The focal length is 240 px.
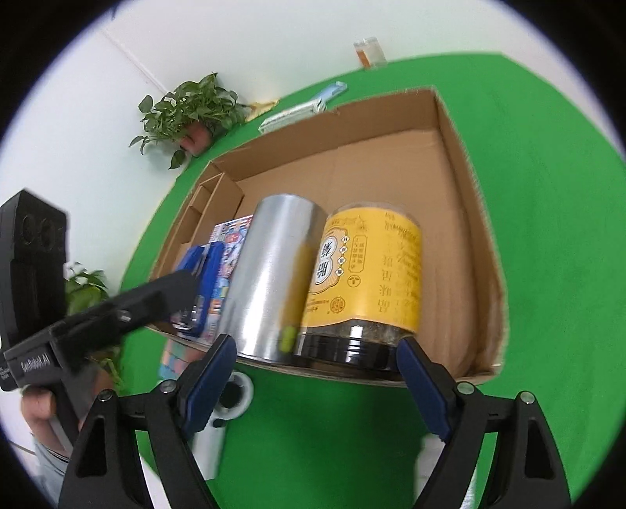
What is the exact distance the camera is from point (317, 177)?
0.346 meters

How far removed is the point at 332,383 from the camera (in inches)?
7.79

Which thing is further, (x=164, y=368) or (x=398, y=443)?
(x=164, y=368)

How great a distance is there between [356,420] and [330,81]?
0.901 meters

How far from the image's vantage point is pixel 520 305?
0.485 ft

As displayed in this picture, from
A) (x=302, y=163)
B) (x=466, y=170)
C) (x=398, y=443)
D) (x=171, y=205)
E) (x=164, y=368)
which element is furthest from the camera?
(x=171, y=205)

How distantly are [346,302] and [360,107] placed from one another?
300 mm

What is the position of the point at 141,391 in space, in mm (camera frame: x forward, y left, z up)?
(335, 338, -238)

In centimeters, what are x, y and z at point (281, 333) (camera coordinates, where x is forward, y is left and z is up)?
(16.8, 2.4, -4.5)

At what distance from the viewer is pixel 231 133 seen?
80.9 cm

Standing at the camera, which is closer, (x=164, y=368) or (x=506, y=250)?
(x=506, y=250)

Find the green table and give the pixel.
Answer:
(548, 196)

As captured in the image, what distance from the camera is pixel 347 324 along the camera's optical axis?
129 millimetres

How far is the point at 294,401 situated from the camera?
0.205 metres

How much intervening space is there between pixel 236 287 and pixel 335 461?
0.175 m

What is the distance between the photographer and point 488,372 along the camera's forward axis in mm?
94

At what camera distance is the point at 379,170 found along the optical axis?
0.950 ft

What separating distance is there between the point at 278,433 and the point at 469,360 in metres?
0.184
